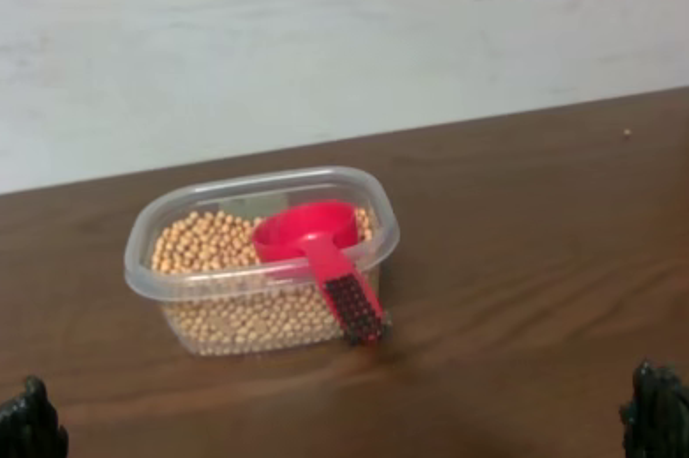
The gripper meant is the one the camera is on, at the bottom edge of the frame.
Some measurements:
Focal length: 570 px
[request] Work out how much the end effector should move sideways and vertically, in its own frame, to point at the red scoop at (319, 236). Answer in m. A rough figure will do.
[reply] left by 0.01 and down by 0.07
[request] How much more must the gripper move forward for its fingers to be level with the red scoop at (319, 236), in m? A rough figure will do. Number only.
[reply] 0.23
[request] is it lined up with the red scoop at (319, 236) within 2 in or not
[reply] no
